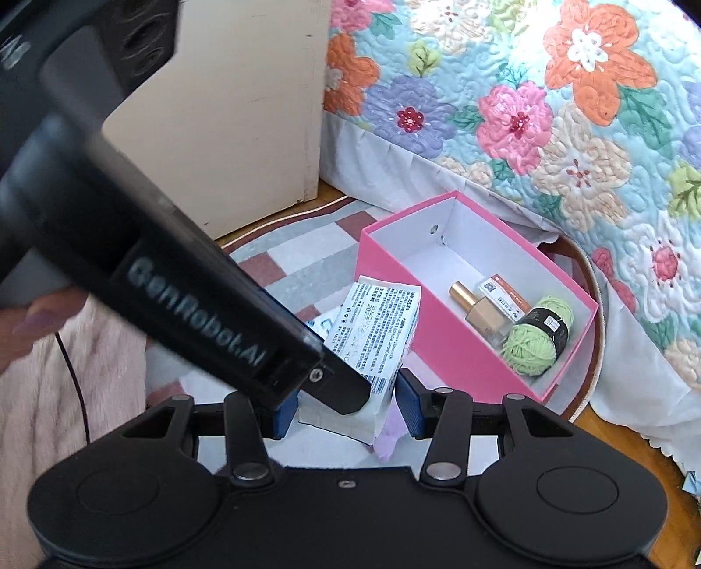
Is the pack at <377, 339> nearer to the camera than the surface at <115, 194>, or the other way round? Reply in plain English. The surface at <115, 194>, by the look of it.
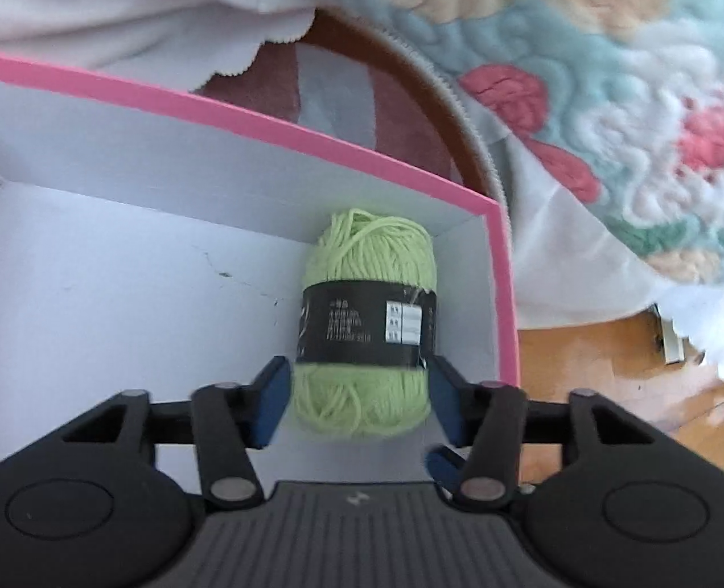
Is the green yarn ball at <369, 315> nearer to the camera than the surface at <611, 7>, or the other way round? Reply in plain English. The surface at <611, 7>, by the look of it.
